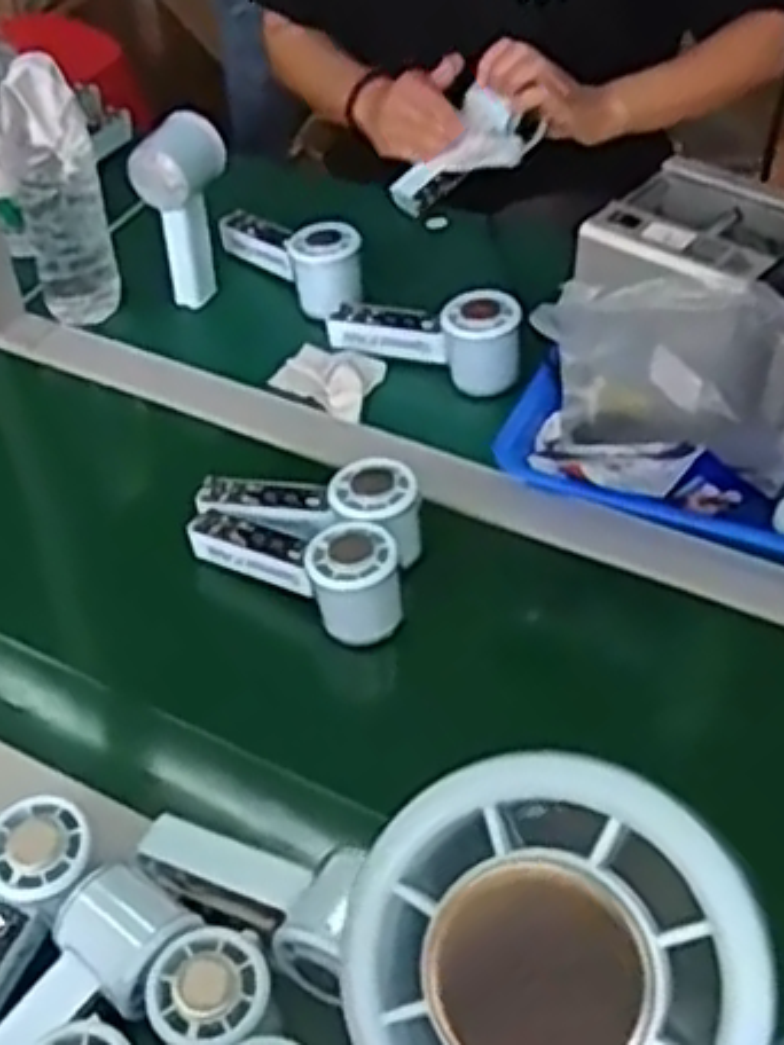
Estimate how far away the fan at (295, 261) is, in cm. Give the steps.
Edges: (222, 246), (362, 246)
Actual span: about 11.5 cm
Apparent span = 362 - 222 = 140 px
Focal length: about 1290 px
Depth = focal length * actual span / apparent span = 1290 * 11.5 / 140 = 106.0 cm
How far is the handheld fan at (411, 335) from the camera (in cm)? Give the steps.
Edges: (327, 338), (519, 338)
Actual span: about 14.5 cm
Apparent span = 519 - 327 = 192 px
Depth = focal length * actual span / apparent span = 1290 * 14.5 / 192 = 97.4 cm
